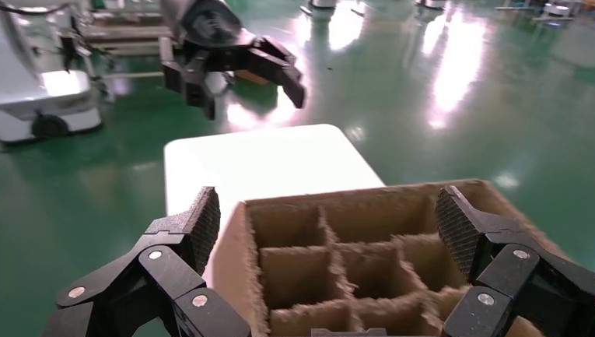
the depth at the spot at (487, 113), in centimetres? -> Around 308.6 cm.
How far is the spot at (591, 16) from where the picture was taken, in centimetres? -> About 573.7 cm from the camera.
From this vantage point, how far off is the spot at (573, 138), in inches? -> Around 110.8 in.
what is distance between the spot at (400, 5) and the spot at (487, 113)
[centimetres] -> The distance is about 405.2 cm.
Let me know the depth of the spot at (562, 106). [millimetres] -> It's roughly 3312 mm from the lens.
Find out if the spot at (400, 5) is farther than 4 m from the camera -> yes
